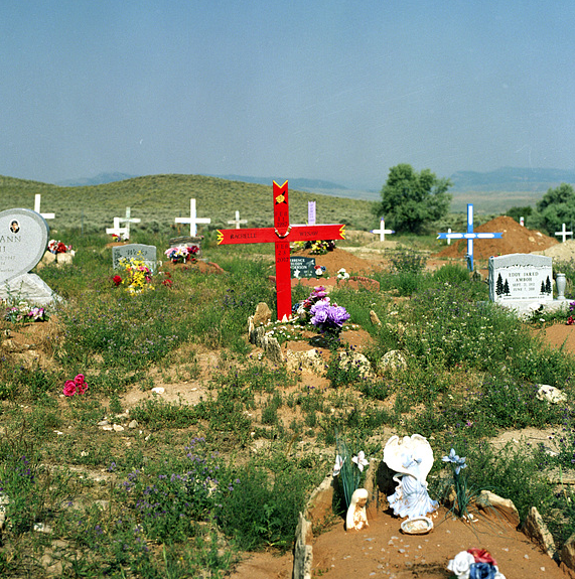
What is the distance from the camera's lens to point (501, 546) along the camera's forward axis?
3676 mm

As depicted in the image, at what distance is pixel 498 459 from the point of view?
16.6 feet

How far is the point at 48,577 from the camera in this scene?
361 centimetres

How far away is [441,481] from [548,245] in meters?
24.4

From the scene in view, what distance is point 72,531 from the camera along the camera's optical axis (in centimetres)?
404

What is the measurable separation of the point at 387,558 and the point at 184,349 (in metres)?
5.81

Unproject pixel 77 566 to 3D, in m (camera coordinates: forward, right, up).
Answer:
(3.61, -1.36, -1.78)

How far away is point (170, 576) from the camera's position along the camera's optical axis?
3.47 m

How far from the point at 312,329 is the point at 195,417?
3.11 metres

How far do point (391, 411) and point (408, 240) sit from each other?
25.3 m

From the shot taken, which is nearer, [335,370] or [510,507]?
[510,507]

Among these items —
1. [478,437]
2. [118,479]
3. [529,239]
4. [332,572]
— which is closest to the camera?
[332,572]

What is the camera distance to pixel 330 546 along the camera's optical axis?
3808mm

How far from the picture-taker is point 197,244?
19.3 metres

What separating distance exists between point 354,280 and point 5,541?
10.9 m

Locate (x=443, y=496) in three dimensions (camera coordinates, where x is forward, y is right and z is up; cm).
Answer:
(428, 118, -157)

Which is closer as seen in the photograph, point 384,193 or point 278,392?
point 278,392

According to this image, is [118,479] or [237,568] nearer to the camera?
[237,568]

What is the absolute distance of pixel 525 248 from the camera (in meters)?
25.0

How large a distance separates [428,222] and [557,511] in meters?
37.3

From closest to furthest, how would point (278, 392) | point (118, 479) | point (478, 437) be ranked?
point (118, 479)
point (478, 437)
point (278, 392)

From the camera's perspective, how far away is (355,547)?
147 inches

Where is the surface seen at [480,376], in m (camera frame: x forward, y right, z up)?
(7.53, 2.57, -1.15)
